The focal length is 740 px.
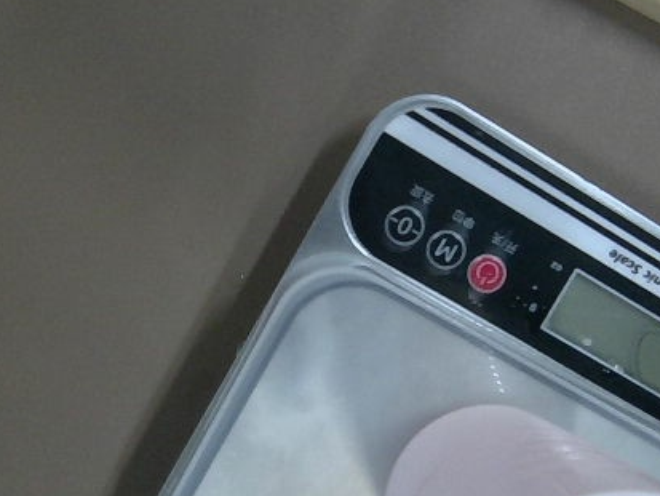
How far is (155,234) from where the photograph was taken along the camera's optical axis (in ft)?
0.771

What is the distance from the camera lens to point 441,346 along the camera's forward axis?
208 mm

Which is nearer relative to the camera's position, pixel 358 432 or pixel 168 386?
pixel 358 432

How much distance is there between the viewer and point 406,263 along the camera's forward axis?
8.63 inches

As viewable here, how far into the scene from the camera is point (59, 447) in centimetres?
24.2

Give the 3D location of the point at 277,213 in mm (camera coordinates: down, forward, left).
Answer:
(-11, 237, 17)

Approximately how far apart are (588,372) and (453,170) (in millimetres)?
76

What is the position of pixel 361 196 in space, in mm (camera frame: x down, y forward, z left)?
(-15, 216, -9)

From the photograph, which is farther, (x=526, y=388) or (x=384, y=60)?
(x=384, y=60)

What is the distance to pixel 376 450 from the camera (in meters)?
0.210

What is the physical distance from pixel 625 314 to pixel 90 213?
16.8 cm

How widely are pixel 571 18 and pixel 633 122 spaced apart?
1.54 inches

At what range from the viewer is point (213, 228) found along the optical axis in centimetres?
23.6

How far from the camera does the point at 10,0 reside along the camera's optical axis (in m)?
0.223

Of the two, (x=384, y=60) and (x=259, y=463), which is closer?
(x=259, y=463)

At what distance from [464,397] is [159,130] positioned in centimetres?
12.2

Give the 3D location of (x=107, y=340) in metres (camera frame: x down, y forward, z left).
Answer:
(0.029, 0.239, 0.071)

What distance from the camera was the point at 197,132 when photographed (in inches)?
9.12

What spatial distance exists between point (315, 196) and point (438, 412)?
0.253 feet

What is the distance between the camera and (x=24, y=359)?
238 mm
